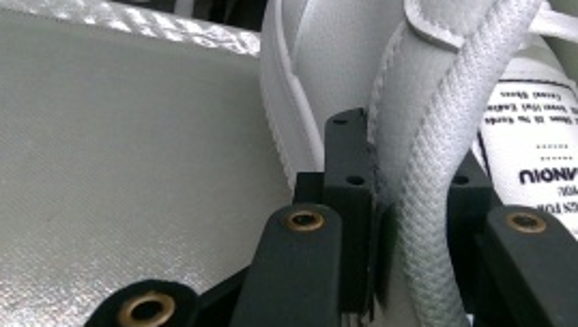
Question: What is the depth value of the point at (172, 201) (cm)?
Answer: 18.2 centimeters

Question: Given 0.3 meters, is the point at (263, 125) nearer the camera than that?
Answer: yep

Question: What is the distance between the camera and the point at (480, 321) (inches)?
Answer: 2.9 inches

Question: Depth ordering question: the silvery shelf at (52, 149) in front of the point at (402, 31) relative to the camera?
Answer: nope

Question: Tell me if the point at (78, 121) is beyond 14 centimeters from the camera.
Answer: yep

